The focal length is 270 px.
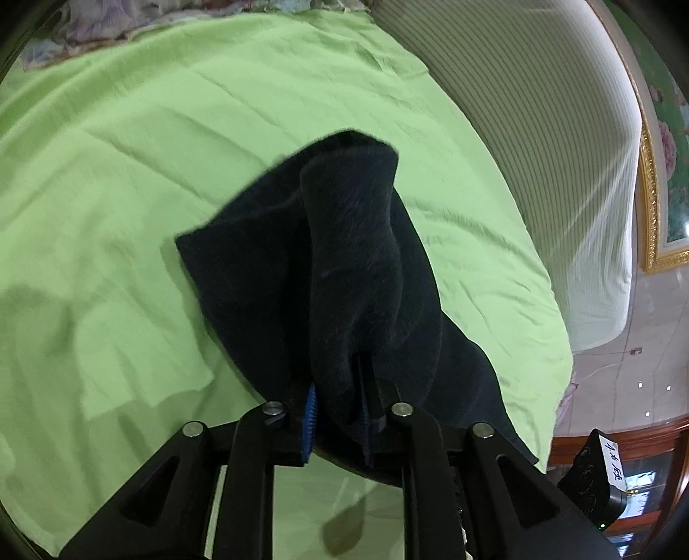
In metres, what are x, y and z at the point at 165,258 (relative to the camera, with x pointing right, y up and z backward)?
(-0.097, 0.017, -0.124)

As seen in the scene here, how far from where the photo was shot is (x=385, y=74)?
0.265 metres

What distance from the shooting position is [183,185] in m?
0.131

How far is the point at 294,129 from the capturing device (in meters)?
0.184

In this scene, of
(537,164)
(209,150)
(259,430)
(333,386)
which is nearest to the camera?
(259,430)

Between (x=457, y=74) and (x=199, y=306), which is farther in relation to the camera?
(x=457, y=74)

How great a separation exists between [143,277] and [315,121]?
183 millimetres

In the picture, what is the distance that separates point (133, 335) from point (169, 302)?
0.028m

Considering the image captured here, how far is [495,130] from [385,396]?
1.778ft

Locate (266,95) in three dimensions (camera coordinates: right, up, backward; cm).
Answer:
(-6.0, 15.7, -16.8)

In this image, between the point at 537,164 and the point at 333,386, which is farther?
the point at 537,164

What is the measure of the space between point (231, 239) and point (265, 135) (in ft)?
0.304

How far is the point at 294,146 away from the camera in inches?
7.23

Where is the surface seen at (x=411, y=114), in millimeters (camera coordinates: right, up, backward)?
(94, 230, -288)

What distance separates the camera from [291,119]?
0.599ft

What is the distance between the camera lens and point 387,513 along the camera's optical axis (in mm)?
184

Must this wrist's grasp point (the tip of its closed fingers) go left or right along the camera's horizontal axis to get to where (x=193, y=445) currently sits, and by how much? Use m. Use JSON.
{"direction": "left", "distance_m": 0.041}

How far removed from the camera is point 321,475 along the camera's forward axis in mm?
157

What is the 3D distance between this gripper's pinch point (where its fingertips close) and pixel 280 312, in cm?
4.0

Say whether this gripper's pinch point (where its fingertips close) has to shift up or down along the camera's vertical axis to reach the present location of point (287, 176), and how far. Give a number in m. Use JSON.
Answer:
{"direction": "up", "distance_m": 0.108}

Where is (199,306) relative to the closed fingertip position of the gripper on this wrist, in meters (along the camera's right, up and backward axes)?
(-0.079, 0.025, -0.003)

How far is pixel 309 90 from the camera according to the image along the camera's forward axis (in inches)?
7.73

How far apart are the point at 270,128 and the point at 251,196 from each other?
0.219ft

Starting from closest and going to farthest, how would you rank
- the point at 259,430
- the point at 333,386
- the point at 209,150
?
the point at 259,430, the point at 333,386, the point at 209,150

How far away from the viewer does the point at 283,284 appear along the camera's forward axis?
14.3 cm

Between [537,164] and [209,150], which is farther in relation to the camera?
[537,164]

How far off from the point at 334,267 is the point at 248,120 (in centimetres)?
14.2
